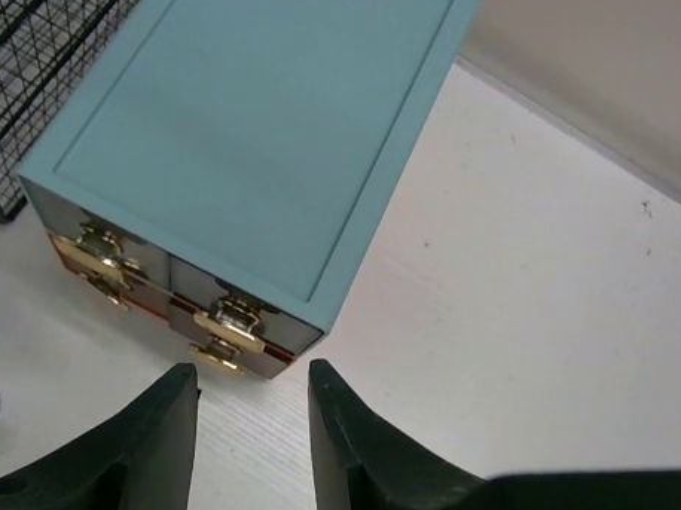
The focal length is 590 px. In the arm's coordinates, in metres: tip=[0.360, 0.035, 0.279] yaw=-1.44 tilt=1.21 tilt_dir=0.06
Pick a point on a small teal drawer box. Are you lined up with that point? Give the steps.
Small teal drawer box: at (213, 176)
Spot straight below the gripper: (195, 454)
Offset right in the picture ≈ -0.005 m (measured in the arm's xy plane; from this camera angle, the point appears right of the landing spot)
Offset up in the picture ≈ 0.119 m
Picture right, in the arm's axes = (cos(yaw), sin(yaw)) = (cos(-1.44), sin(-1.44)) = (0.130, -0.991)
Picture up, in the arm's axes = (-sin(yaw), cos(yaw)) = (0.991, 0.130)
Move = offset right · picture right + offset up · picture up = -0.005 · (0.130, -0.991) + 0.119 · (0.991, 0.130) = (0.117, 0.020) m
New position = tip + move = (0.360, 0.035) + (0.117, 0.020) = (0.477, 0.055) m
Distance to move = √(0.117² + 0.020²) = 0.119 m
Lined up (within 0.02 m)? 0.119 ≥ 0.02, so no
